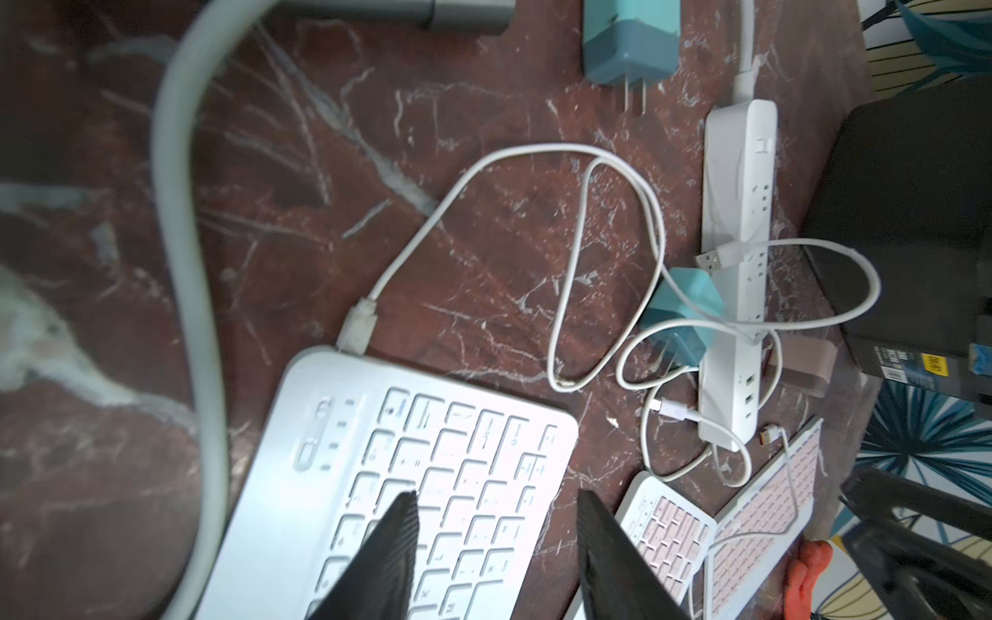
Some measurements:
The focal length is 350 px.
How far forward must the end effector still travel before its fingertips draw level with the small connector at (356, 328)? Report lengths in centimetres. A rough figure will do.
around 5 centimeters

Alignment to the small connector at (356, 328), two components please: lateral and vertical. Report lengths in centimetres. A rough figure will do.
left: 5 centimeters and up: 2 centimeters

